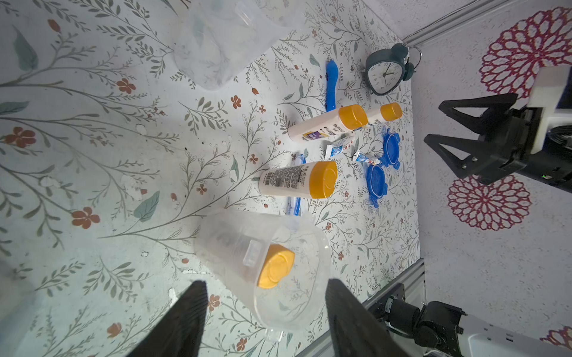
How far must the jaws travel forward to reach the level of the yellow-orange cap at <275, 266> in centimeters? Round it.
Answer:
About 5 centimetres.
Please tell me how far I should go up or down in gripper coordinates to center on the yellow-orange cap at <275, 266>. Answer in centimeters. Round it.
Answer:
4 centimetres down.
